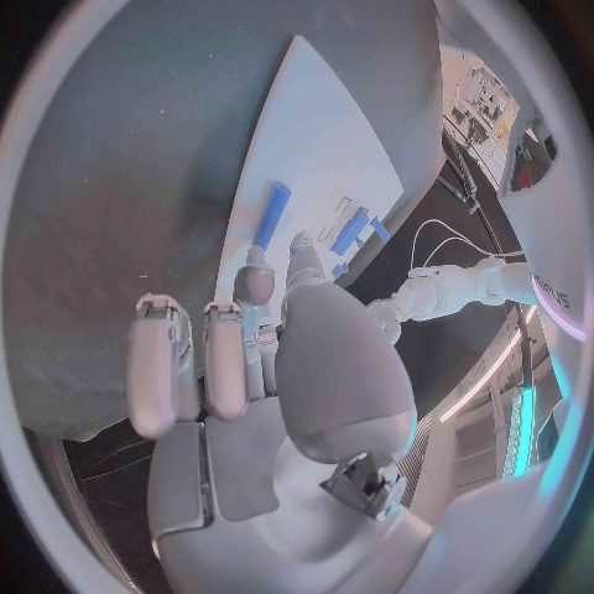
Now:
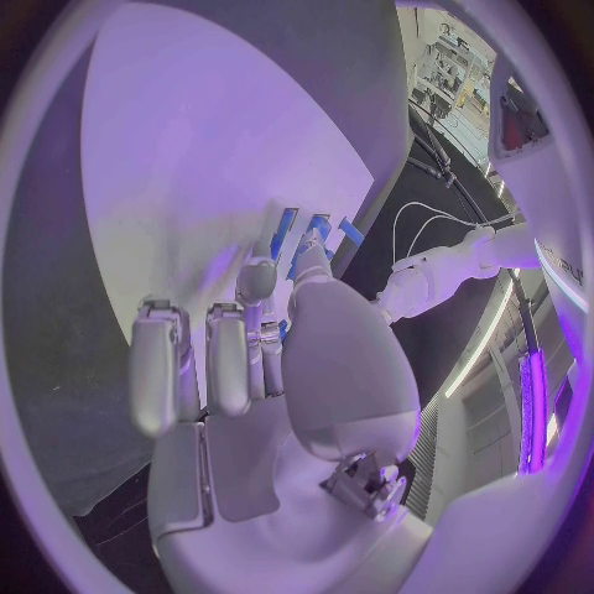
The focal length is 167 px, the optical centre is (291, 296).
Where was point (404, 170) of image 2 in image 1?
[432, 187]
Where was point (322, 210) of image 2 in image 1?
[364, 205]
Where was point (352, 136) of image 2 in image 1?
[393, 155]
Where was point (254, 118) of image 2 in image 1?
[345, 136]
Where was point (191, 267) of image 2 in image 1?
[285, 215]
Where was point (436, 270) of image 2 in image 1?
[446, 285]
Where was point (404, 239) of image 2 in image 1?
[422, 250]
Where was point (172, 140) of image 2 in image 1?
[308, 135]
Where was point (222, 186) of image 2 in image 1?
[319, 170]
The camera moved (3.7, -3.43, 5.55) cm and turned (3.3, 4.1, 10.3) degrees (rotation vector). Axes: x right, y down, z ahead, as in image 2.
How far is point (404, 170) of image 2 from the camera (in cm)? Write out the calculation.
In image 1: (432, 187)
Lens distortion: too large to triangulate
Depth ≈ 53.1 cm
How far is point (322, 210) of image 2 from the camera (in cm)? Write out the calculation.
In image 1: (364, 205)
Lens distortion: too large to triangulate
Depth ≈ 19.3 cm
